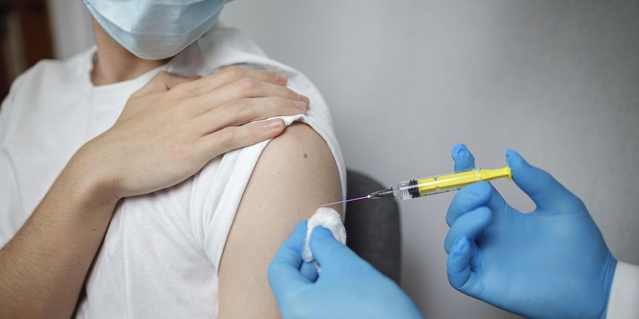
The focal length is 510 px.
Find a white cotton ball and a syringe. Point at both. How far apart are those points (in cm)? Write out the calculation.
White cotton ball: at (327, 223), depth ≈ 31.3 cm
Syringe: at (437, 184), depth ≈ 31.2 cm
Offset in the image plane ≈ 7.1 cm
Depth offset = 31.3 − 31.2 = 0.1 cm
Distance = √(offset in the image plane² + depth offset²) = √(7.1² + 0.1²) = 7.1 cm
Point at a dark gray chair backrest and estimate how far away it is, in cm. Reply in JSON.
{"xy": [373, 226], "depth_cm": 46.3}
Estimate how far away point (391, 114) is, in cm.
56.8
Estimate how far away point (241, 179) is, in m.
0.319
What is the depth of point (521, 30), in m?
0.464
